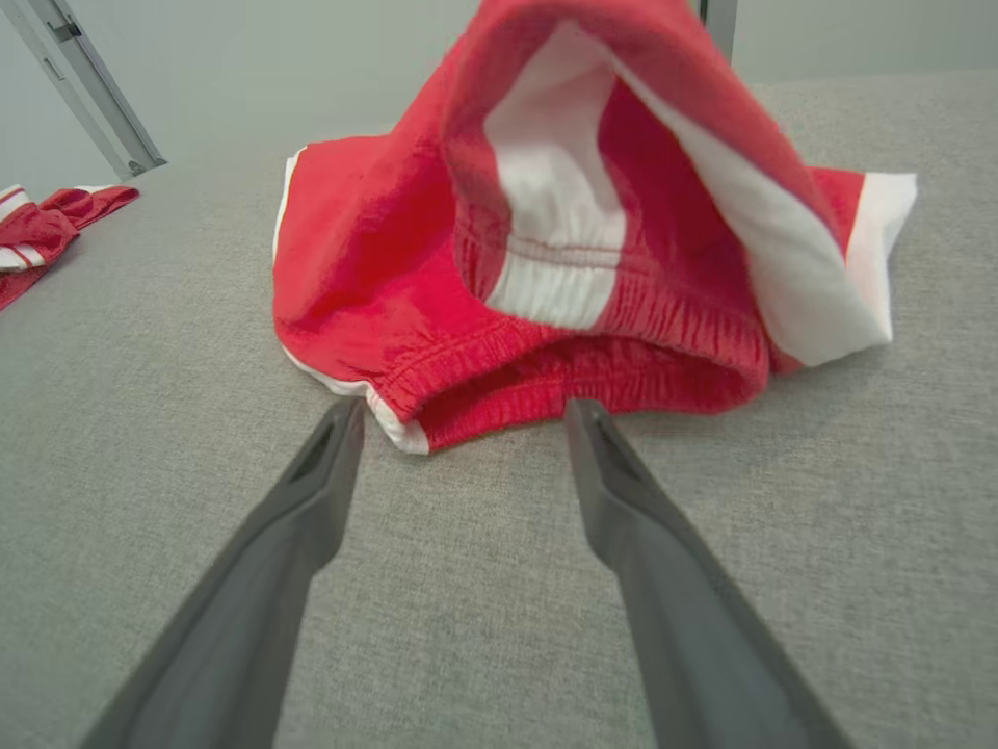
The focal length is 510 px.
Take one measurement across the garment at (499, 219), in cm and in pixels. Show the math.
Physical span: about 26.5 cm
Edge pixels: (273, 251), (851, 171)
Span in pixels = sqrt((851 - 273)^2 + (251 - 171)^2) = 584 px
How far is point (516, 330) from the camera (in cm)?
18.6
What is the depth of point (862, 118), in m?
0.273
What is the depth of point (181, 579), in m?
0.193
